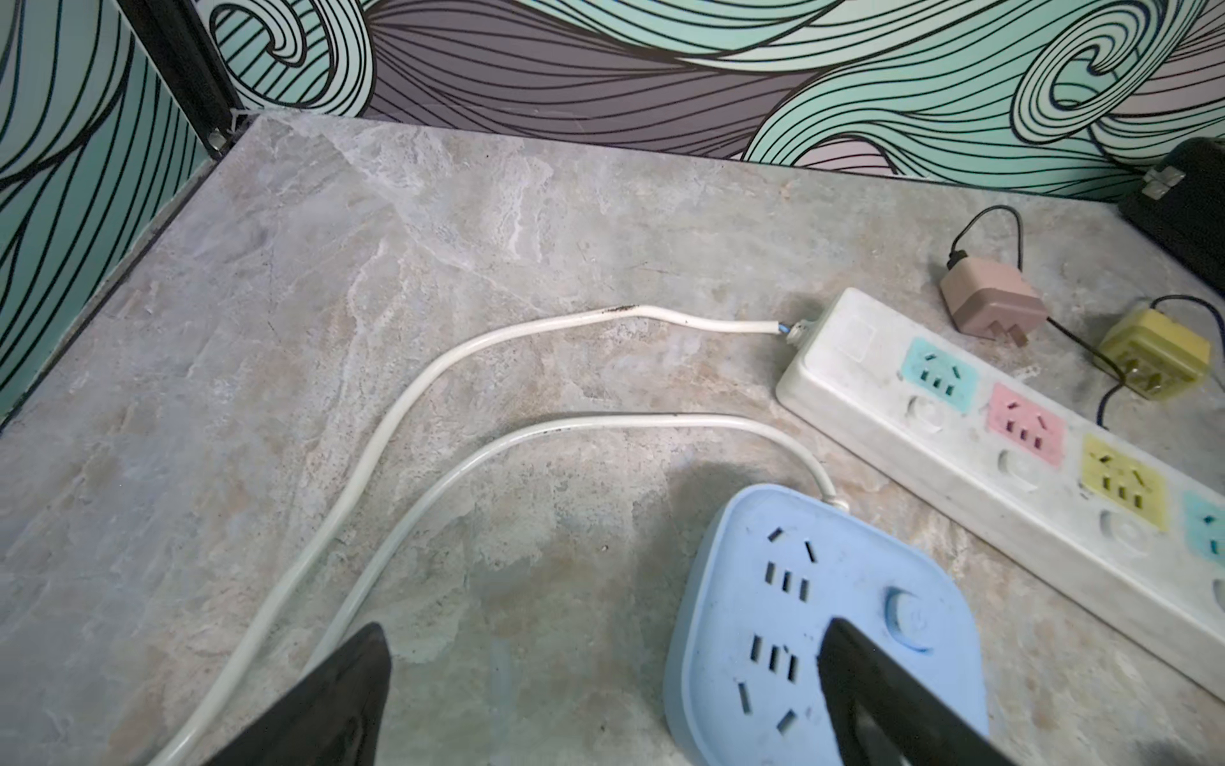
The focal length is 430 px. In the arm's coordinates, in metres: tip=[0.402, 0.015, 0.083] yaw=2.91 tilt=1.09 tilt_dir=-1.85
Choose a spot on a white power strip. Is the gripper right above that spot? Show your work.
White power strip: at (1082, 506)
Spot straight below the gripper: (586, 668)
Gap right in the image ≈ 0.214 m
Gap up in the image ≈ 0.057 m
Image right, in the arm's axes = (cos(yaw), sin(yaw)) = (cos(2.91), sin(2.91)) = (-0.973, 0.230)
Image up, in the arm's axes = (-sin(yaw), cos(yaw)) = (-0.230, -0.973)
Move = gap right · image right + gap up · image up = 0.214 · (-0.973, 0.230) + 0.057 · (-0.230, -0.973) = (-0.221, -0.006) m
New position = tip + move = (0.402, 0.015) + (-0.221, -0.006) = (0.181, 0.009) m
Length of the move = √((-0.221)² + (-0.006)²) = 0.221 m
Lined up (within 0.02 m)? 0.221 ≥ 0.02, so no
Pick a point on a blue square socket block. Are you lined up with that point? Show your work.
Blue square socket block: at (933, 368)
Spot straight below the gripper: (586, 668)
Gap right in the image ≈ 0.174 m
Gap up in the image ≈ 0.122 m
Image right, in the arm's axes = (cos(yaw), sin(yaw)) = (cos(2.91), sin(2.91)) = (-0.973, 0.230)
Image up, in the arm's axes = (-sin(yaw), cos(yaw)) = (-0.230, -0.973)
Move = gap right · image right + gap up · image up = 0.174 · (-0.973, 0.230) + 0.122 · (-0.230, -0.973) = (-0.197, -0.079) m
New position = tip + move = (0.402, 0.015) + (-0.197, -0.079) = (0.205, -0.064) m
Length of the move = √((-0.197)² + (-0.079)²) = 0.212 m
Lined up (within 0.02 m)? 0.212 ≥ 0.02, so no
